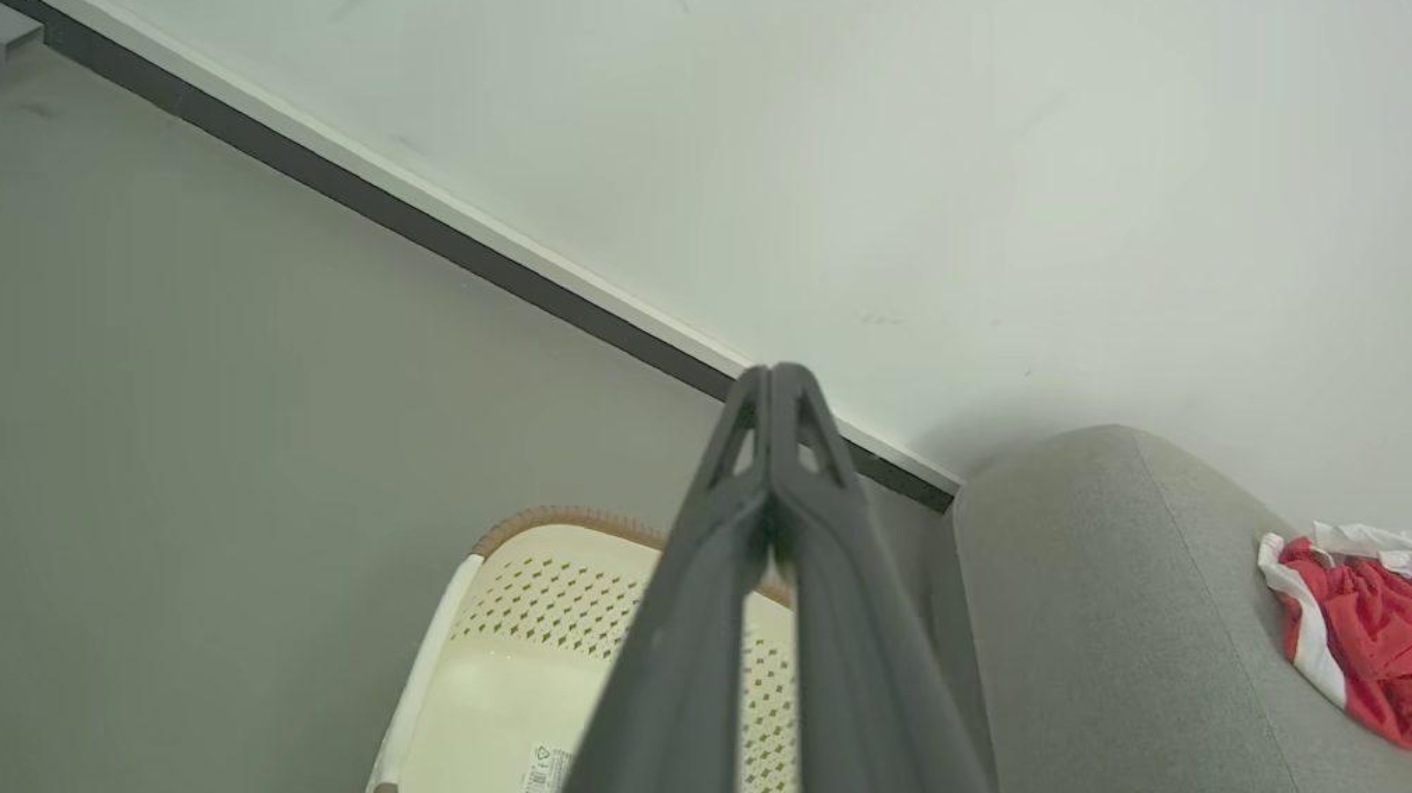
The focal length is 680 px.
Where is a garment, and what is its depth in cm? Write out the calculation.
Location: (1405, 640)
Opposite edges: (1391, 534), (1398, 745)
Apparent size = √((1398 - 1391)² + (745 - 534)²) = 211 px
Actual size ≈ 16.7 cm
Depth = focal length · actual size / apparent size = 680 · 16.7 / 211 = 53.8 cm
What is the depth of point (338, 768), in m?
0.40
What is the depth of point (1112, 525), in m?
0.62
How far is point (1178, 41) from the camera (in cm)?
54.6
